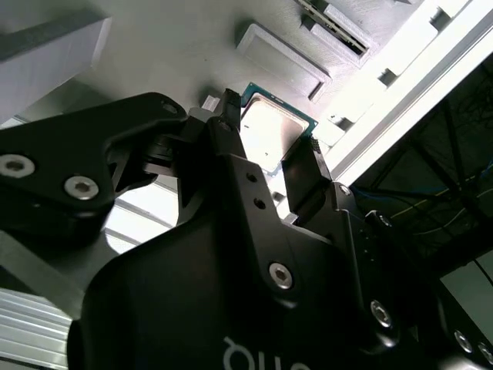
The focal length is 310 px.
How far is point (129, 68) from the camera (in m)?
0.19
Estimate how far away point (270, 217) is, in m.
0.08
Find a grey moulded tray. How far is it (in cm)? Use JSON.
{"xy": [259, 45], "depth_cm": 17.0}
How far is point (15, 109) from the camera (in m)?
0.12
